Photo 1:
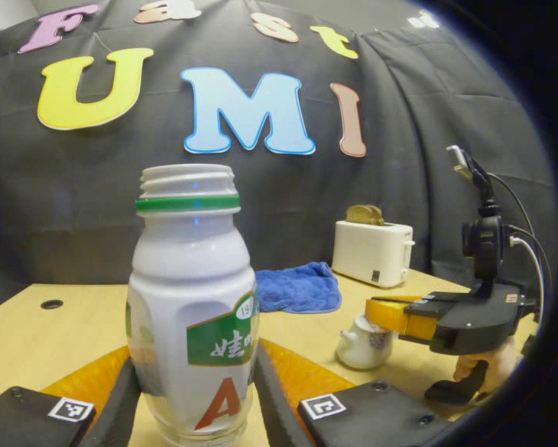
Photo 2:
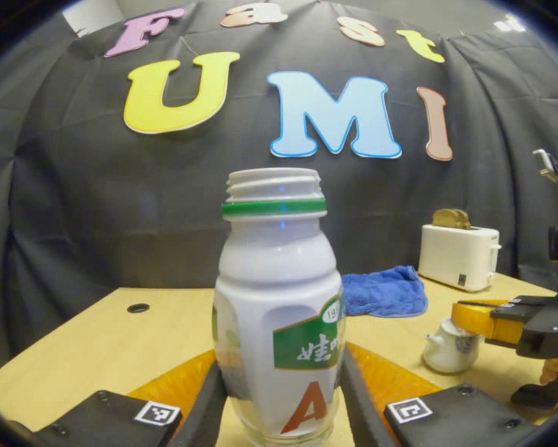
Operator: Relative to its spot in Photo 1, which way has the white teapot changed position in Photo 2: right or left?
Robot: right
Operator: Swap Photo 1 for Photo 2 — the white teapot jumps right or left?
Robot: right
